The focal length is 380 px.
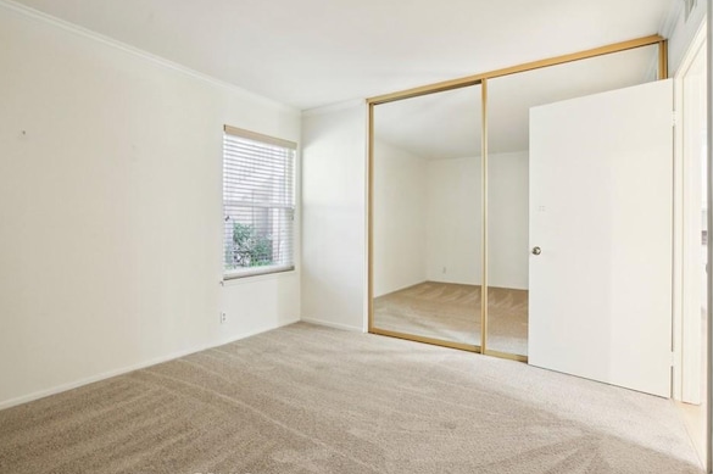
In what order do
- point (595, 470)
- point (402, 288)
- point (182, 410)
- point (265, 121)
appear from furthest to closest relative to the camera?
point (402, 288) → point (265, 121) → point (182, 410) → point (595, 470)

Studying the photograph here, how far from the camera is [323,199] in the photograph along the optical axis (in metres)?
4.35

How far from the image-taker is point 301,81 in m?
3.51

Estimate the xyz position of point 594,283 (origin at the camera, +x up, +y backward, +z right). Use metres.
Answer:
(-0.34, -2.85, 1.72)

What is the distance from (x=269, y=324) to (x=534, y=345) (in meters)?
2.56

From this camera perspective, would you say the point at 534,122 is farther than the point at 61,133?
Yes

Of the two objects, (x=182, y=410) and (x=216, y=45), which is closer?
(x=182, y=410)

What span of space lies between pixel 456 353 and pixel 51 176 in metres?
3.37

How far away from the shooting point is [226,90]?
3611mm

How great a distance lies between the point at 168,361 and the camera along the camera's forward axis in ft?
10.3

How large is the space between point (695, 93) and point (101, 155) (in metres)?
4.04

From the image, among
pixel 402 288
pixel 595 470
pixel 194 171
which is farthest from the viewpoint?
pixel 402 288

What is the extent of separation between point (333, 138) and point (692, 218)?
10.3 feet

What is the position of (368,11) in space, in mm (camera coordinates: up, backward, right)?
(1405, -2379, 74)

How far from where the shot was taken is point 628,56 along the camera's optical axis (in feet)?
10.1

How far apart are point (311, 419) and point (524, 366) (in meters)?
1.84

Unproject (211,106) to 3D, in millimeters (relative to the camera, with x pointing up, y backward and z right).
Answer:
(1198, -3484, -1335)

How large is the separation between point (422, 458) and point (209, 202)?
2.70m

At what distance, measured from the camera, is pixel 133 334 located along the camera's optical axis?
2938 millimetres

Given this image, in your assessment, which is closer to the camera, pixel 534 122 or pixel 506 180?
pixel 534 122

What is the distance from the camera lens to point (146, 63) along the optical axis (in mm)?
2966

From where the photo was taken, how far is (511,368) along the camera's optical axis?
309 centimetres

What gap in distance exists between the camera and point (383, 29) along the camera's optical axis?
8.54 ft
